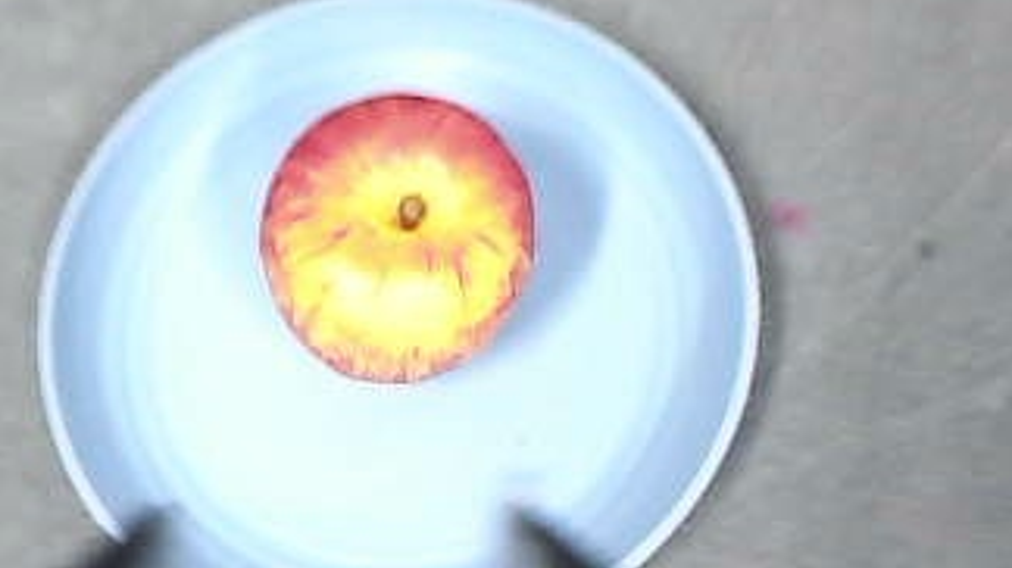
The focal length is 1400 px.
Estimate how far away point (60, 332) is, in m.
0.401
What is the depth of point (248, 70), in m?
0.431
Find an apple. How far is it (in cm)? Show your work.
Position in the image: (401, 223)
Edges: (396, 95), (396, 382)
Span in pixels = 382 - 95 = 287 px
True span: about 7.4 cm
Distance = focal length * true span / span in pixels = 1400 * 7.4 / 287 = 36.1 cm
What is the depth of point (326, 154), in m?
0.359
